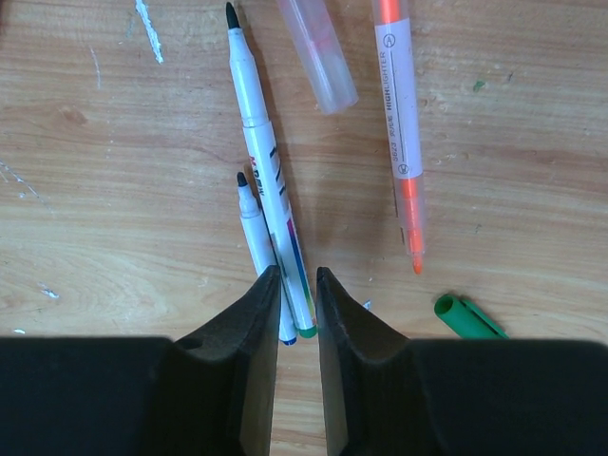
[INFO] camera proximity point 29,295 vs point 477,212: Point 477,212
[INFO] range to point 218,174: 0.14 meters
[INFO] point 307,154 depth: 0.13 meters
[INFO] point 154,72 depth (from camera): 0.12 meters
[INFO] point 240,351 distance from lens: 0.07 meters
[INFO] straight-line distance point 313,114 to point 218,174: 0.04 meters
